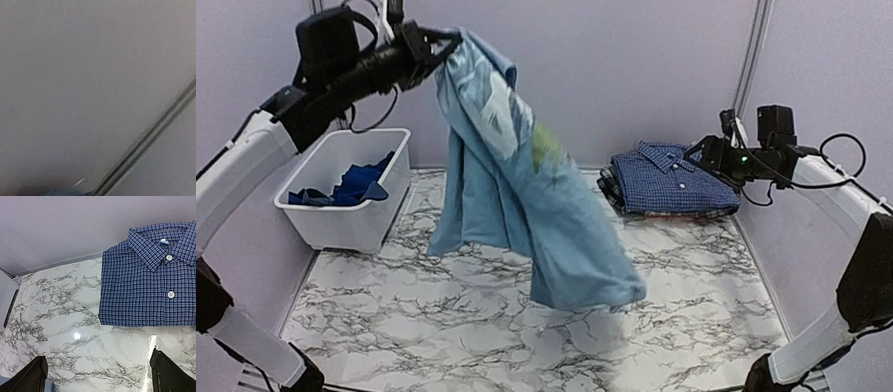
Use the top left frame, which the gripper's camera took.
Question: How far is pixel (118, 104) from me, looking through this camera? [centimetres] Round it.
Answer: Approximately 76 centimetres.

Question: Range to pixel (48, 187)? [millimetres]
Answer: Estimated at 829 millimetres.

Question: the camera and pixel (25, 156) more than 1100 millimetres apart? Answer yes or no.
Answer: No

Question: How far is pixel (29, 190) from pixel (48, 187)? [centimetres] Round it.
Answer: Best guess: 6 centimetres.

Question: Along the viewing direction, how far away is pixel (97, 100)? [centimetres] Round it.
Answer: The camera is 71 centimetres from pixel (97, 100).

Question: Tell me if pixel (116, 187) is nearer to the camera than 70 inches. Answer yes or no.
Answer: Yes

